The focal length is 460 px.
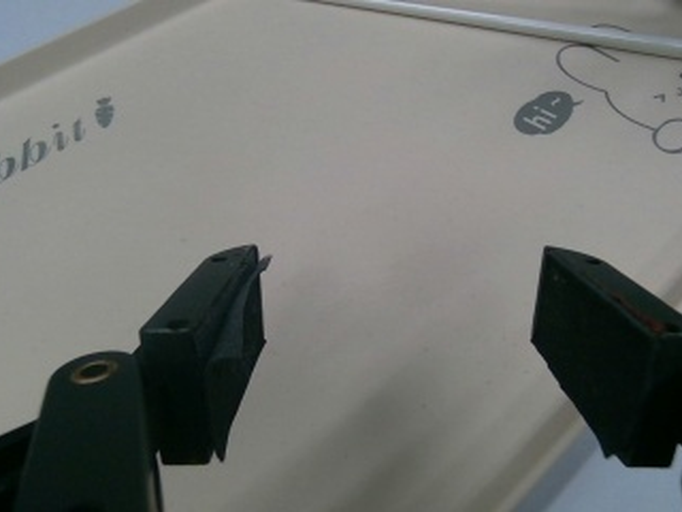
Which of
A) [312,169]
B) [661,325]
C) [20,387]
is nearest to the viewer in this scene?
[661,325]

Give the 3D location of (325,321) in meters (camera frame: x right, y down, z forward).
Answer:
(-0.005, 0.021, 0.150)

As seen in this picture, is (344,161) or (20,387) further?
(344,161)

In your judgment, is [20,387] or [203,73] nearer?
[20,387]

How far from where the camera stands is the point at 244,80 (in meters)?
0.214

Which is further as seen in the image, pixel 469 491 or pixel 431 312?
pixel 431 312

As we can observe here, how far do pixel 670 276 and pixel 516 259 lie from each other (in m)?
0.050

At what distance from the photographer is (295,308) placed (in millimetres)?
153

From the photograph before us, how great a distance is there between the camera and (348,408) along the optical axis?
5.33 inches

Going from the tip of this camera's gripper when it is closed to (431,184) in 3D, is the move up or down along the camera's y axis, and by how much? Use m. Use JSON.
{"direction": "up", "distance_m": 0.034}

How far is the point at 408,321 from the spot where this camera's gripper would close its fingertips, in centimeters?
4.0

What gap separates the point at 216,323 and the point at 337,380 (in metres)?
0.072

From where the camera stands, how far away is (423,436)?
0.130 meters

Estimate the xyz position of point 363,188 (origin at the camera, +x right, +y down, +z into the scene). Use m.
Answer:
(0.009, -0.026, 0.177)

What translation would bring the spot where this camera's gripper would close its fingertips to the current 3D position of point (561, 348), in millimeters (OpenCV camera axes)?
(30, 12, -22)

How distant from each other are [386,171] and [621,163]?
90mm

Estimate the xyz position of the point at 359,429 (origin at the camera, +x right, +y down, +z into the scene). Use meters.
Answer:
(0.005, 0.050, 0.132)

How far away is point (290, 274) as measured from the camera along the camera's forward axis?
0.160 meters

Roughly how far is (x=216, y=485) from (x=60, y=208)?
0.410 ft

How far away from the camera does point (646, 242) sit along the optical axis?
0.513ft

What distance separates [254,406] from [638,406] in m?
0.101

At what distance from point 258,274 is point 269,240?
71mm

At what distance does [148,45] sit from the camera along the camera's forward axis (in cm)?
23.3

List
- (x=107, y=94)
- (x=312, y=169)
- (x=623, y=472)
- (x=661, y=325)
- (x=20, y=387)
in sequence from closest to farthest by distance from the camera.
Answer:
(x=661, y=325), (x=623, y=472), (x=20, y=387), (x=312, y=169), (x=107, y=94)

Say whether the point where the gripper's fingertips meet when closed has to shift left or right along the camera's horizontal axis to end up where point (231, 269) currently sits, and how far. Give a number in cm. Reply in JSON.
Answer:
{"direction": "left", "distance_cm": 3.5}

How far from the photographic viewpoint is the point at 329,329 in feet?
0.488

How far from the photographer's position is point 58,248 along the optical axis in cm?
17.4
